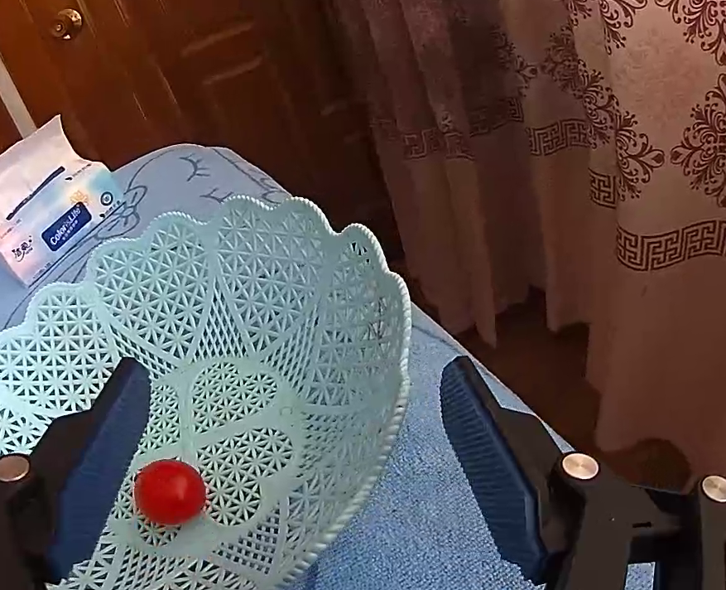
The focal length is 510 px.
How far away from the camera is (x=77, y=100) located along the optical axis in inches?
39.83

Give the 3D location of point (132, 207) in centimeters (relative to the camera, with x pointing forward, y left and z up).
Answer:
(41.5, 20.4, 7.5)

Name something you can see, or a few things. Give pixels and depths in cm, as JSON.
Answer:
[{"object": "tomato", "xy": [170, 490], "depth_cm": 16.5}]

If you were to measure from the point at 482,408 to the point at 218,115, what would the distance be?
3.854 ft

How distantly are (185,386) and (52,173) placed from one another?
295mm

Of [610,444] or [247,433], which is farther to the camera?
[610,444]

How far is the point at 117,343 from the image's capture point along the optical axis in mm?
254

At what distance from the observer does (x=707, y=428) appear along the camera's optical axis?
0.620 meters

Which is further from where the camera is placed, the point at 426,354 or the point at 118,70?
the point at 118,70

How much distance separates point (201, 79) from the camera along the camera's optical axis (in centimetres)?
106.1

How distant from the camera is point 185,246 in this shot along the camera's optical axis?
257 mm

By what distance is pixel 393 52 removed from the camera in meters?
0.746

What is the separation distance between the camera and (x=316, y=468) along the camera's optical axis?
185 mm

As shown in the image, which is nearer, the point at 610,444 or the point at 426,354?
the point at 426,354

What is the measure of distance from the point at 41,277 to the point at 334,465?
0.341 metres

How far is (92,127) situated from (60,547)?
4.103 ft

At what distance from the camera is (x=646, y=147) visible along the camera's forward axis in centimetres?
43.6

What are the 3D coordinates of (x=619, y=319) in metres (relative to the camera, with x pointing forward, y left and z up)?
(0.604, -0.335, -0.039)
